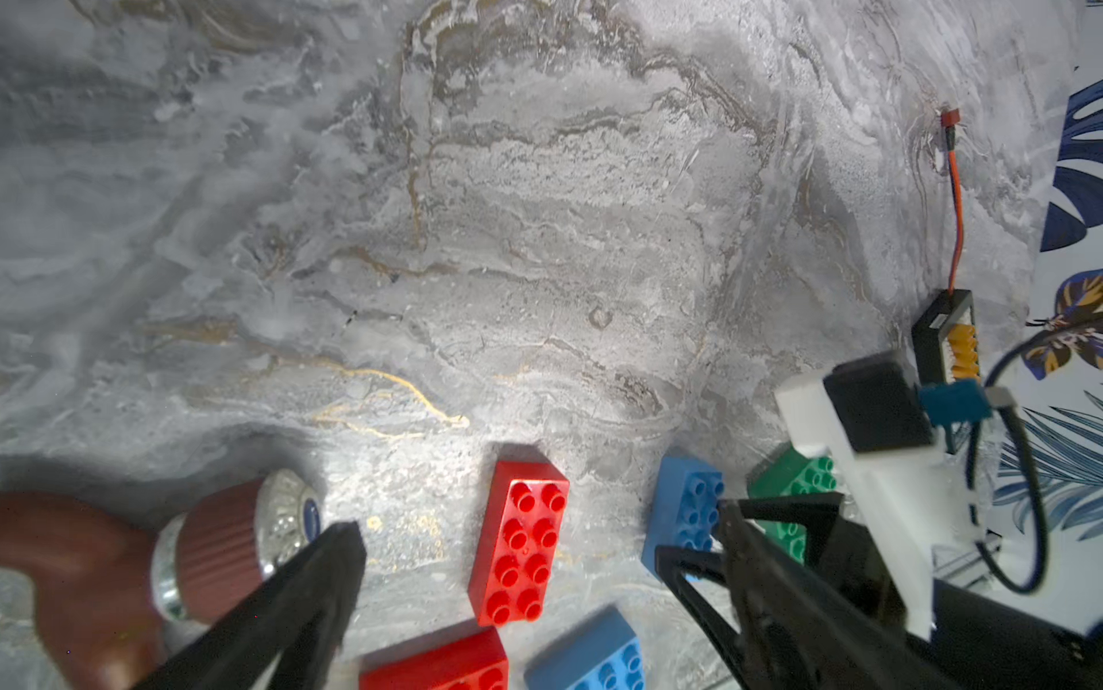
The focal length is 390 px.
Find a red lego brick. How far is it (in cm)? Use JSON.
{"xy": [526, 504], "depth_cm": 17.2}
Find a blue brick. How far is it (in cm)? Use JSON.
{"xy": [595, 659], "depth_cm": 21.0}
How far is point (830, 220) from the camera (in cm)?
27.8
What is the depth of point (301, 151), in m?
0.139
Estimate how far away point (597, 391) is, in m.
0.206
